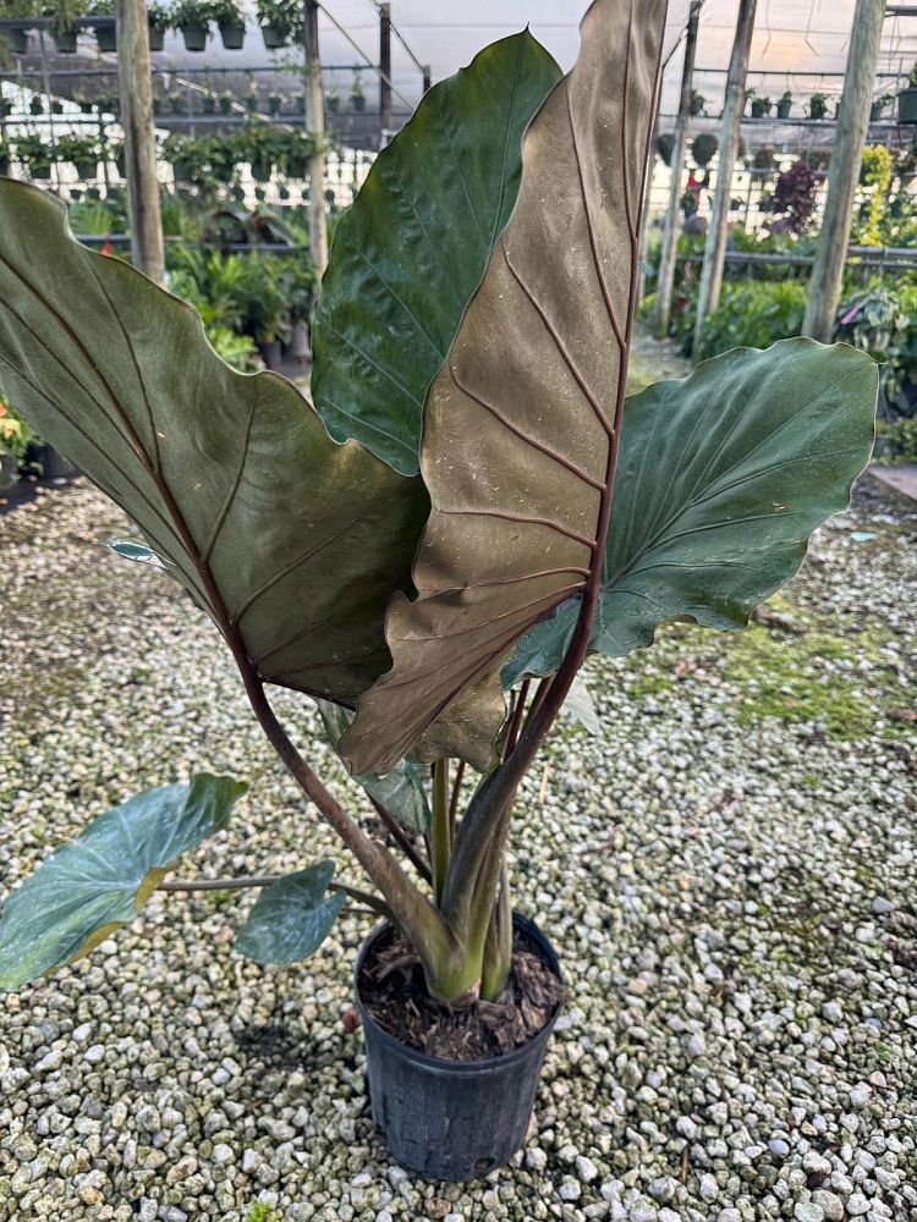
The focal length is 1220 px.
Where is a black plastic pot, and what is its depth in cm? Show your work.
Pixel: (451, 1093)
Edges: (427, 1176), (515, 914)
Size in pixels = sqrt((515 - 427)^2 + (1176 - 914)^2) = 276 px
Real size ≈ 32.3 cm
Distance from the camera = focal length * real size / size in pixels = 1220 * 32.3 / 276 = 142.8 cm
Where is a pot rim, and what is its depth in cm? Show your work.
Pixel: (441, 1061)
Edges: (361, 1017), (561, 1007)
Size in pixels = sqrt((561 - 361)^2 + (1017 - 1007)^2) = 200 px
Real size ≈ 22.5 cm
Distance from the camera = focal length * real size / size in pixels = 1220 * 22.5 / 200 = 137.2 cm
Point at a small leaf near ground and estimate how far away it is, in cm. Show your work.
Pixel: (291, 917)
Edges: (250, 958), (334, 865)
Size in pixels = sqrt((334 - 250)^2 + (958 - 865)^2) = 125 px
Real size ≈ 13.6 cm
Distance from the camera = focal length * real size / size in pixels = 1220 * 13.6 / 125 = 132.7 cm
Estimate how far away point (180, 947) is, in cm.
185.1
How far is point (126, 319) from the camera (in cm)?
77.5
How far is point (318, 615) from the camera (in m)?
0.95
